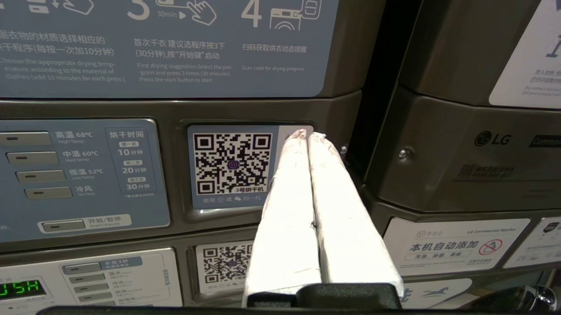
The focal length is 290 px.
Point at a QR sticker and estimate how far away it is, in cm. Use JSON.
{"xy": [232, 154], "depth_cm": 23.6}
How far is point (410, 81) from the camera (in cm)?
27.3
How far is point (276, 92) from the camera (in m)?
0.21
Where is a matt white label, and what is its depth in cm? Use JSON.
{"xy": [433, 247], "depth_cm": 37.1}
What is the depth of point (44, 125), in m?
0.18
